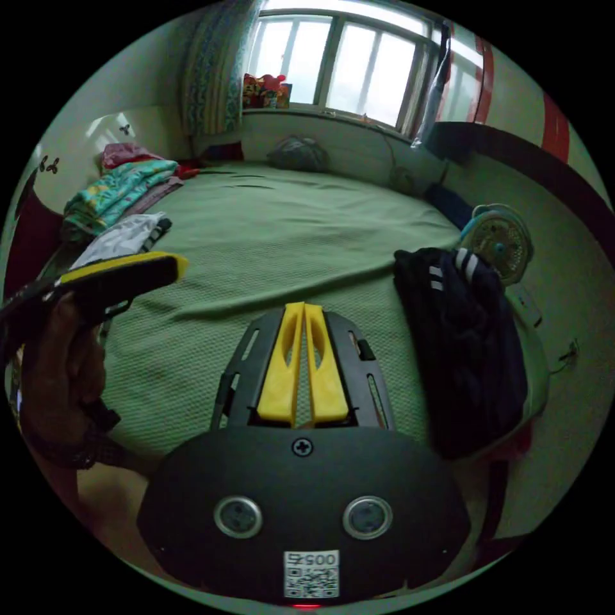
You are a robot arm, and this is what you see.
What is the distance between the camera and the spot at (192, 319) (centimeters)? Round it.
25
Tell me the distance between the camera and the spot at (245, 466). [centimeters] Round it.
4
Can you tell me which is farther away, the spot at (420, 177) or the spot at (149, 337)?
spot at (420, 177)
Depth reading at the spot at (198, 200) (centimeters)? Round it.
52
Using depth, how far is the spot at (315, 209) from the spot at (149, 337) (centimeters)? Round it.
57
